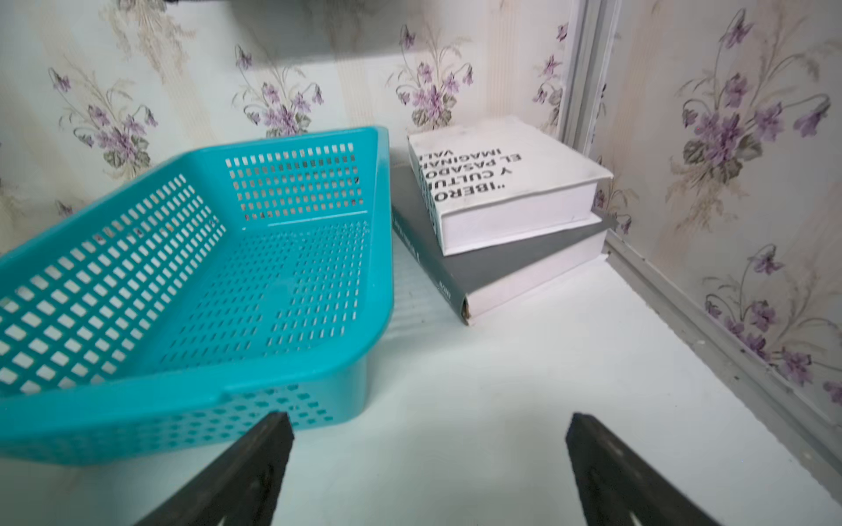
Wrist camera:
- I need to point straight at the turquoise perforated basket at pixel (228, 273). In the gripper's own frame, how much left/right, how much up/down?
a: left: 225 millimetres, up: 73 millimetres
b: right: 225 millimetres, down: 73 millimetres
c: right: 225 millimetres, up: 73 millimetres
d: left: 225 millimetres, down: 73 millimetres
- d
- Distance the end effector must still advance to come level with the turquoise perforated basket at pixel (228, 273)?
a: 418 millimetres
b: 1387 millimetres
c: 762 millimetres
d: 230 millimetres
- d
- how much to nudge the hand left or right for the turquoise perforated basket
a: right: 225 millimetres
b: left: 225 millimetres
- b
